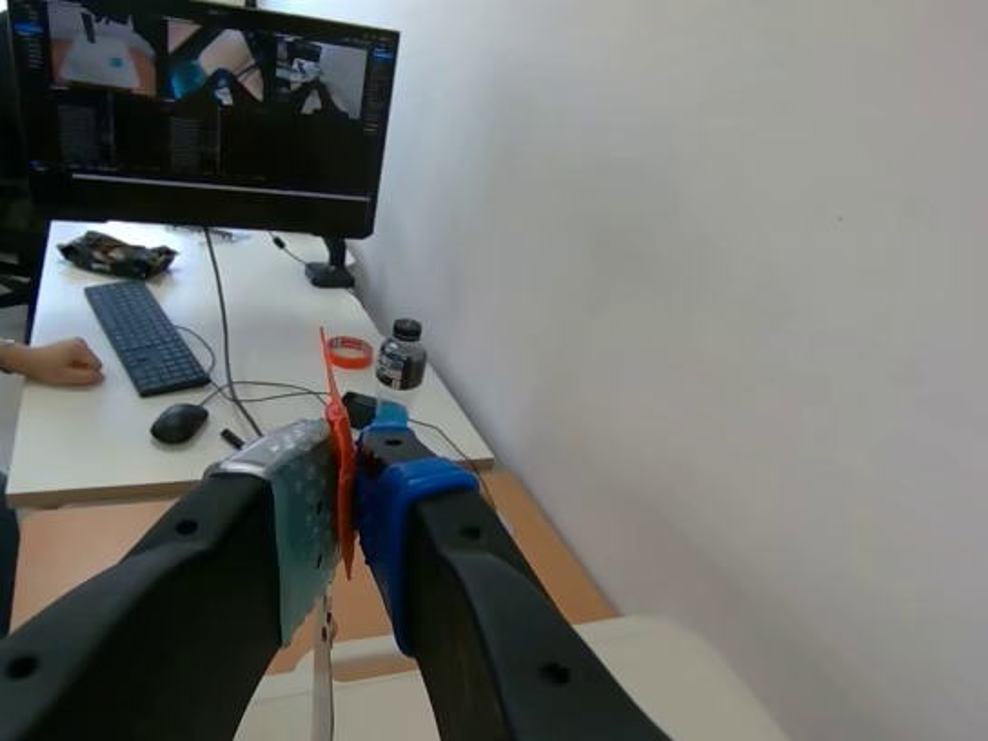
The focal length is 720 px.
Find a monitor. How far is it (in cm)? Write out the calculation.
Location: (198, 109)
Opposite edges: (17, 86), (384, 149)
Size in the image = √((384 - 17)² + (149 - 86)²) = 372 px
Real size ≈ 59.7 cm
Distance from the camera = focal length × real size / size in the image = 720 × 59.7 / 372 = 115.5 cm
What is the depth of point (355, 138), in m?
1.28
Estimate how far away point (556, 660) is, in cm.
6.8
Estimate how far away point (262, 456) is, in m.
0.11
